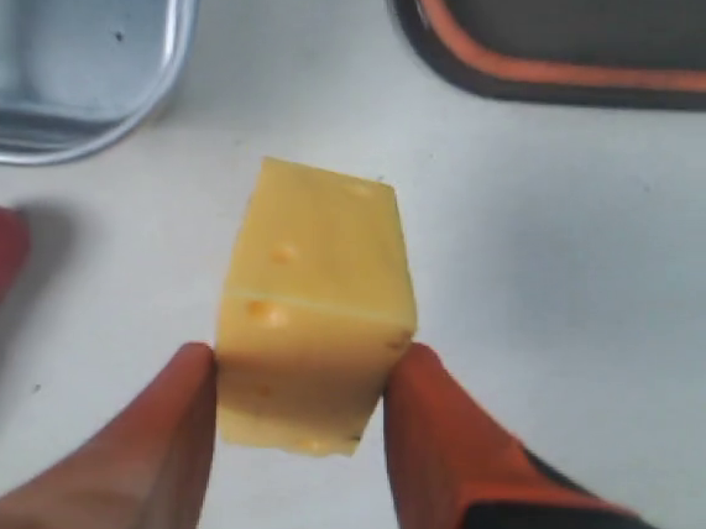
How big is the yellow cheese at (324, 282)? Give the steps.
Physical span ≈ 6.0 cm
Opposite edges: (291, 450), (346, 176)
Span in the image = √((346 - 291)² + (450 - 176)²) = 279 px
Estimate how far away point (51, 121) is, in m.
0.200
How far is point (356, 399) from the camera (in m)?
0.116
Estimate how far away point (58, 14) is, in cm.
19.7
